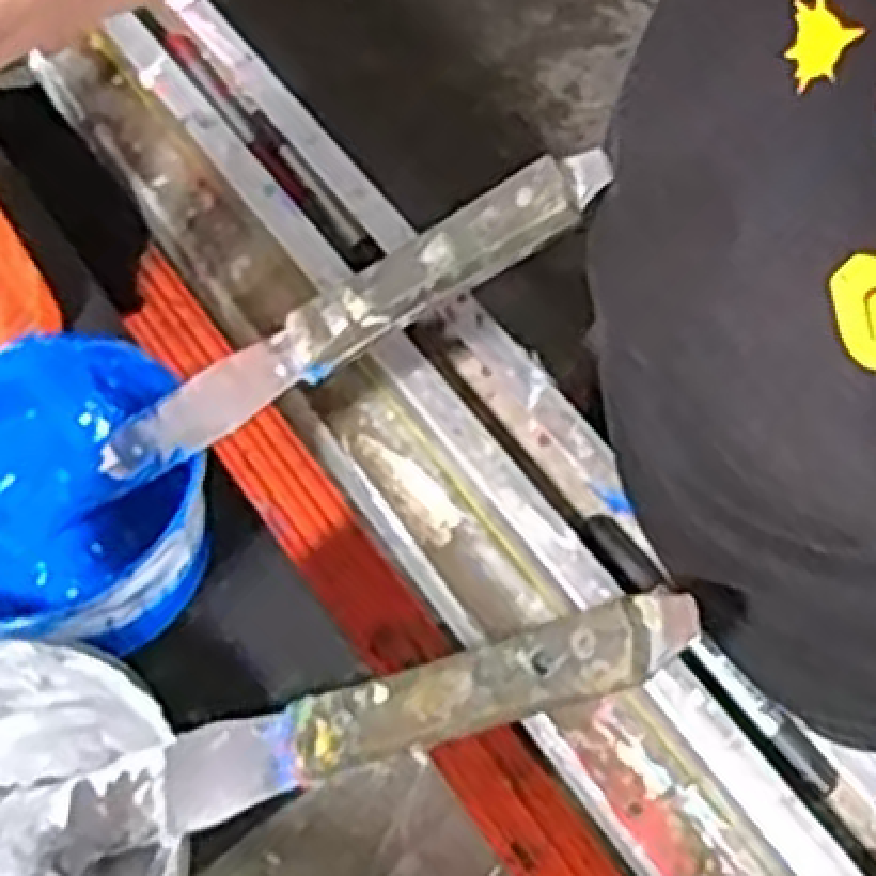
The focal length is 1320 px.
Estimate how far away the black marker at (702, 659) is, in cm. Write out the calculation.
Edge pixels: (588, 518), (829, 793)
Real span across the line of sight ≈ 13.5 cm
Apparent span = sqrt((829 - 588)^2 + (793 - 518)^2) = 366 px
Distance from the camera = focal length * real span / apparent span = 1320 * 13.5 / 366 = 48.7 cm
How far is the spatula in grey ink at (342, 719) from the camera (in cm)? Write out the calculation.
Edge pixels: (66, 826), (695, 612)
Real span across the line of sight ≈ 18.8 cm
Apparent span = sqrt((695 - 66)^2 + (826 - 612)^2) = 664 px
Distance from the camera = focal length * real span / apparent span = 1320 * 18.8 / 664 = 37.4 cm
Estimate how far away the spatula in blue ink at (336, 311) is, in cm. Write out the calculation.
Edge pixels: (106, 473), (609, 160)
Real span across the line of sight ≈ 20.4 cm
Apparent span = sqrt((609 - 106)^2 + (473 - 160)^2) = 592 px
Distance from the camera = focal length * real span / apparent span = 1320 * 20.4 / 592 = 45.5 cm
